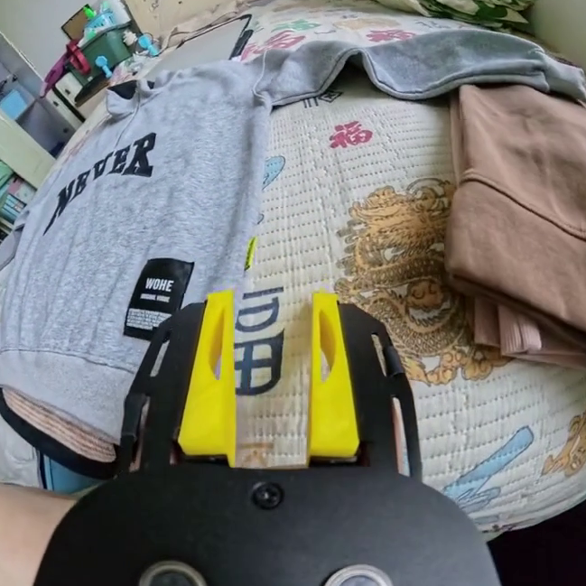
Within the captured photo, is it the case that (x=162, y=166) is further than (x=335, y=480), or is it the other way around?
(x=162, y=166)

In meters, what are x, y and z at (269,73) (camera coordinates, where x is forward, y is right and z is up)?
(0.479, -0.043, 0.530)

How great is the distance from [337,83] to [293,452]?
2.044 feet

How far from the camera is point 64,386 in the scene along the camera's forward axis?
0.263 meters

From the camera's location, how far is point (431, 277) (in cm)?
24.4

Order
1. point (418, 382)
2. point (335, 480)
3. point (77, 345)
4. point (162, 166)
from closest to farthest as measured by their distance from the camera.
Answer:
point (335, 480)
point (418, 382)
point (77, 345)
point (162, 166)

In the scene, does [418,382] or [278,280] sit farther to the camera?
[278,280]

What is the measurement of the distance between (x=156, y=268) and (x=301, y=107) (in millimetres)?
388

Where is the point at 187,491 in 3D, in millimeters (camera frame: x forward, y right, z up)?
(42, -22, -44)

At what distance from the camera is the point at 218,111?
44.4 centimetres

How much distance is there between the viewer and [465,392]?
197 millimetres

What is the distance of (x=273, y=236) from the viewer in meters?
0.311

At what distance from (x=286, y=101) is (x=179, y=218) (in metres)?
0.308

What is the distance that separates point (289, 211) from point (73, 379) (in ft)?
1.286

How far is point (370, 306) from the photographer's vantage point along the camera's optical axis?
0.815ft

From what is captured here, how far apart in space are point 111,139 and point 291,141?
630 millimetres

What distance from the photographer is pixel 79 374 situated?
26.6 centimetres

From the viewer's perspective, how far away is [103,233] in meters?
0.373

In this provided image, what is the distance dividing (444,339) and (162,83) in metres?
1.010

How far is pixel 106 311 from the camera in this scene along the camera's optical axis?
29.7cm

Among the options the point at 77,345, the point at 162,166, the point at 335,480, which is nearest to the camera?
the point at 335,480

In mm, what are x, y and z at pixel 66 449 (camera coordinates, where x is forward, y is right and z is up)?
(275, -394, -275)

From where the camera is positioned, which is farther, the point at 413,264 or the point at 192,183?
the point at 192,183
